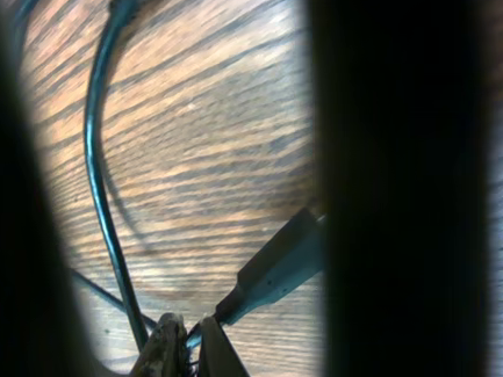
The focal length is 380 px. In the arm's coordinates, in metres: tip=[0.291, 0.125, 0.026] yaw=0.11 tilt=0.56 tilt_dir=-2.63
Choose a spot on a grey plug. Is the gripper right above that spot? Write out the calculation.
Grey plug: at (281, 268)
Spot straight below the gripper: (254, 246)
Gap right in the image ~ 0.011 m
Gap up in the image ~ 0.000 m
Image right, in the arm's axes = (cos(yaw), sin(yaw)) = (cos(0.11), sin(0.11)) = (0.994, 0.110)
Image up, in the arm's axes = (-sin(yaw), cos(yaw)) = (-0.110, 0.994)
Move = gap right * image right + gap up * image up = 0.011 * (0.994, 0.110) + 0.000 * (-0.110, 0.994) = (0.011, 0.001) m
Goal = tip + move = (0.291, 0.125) + (0.011, 0.001) = (0.302, 0.126) m
Distance to move = sqrt(0.011**2 + 0.001**2) = 0.011 m
Lined up (within 0.02 m)? 0.011 < 0.02, so yes
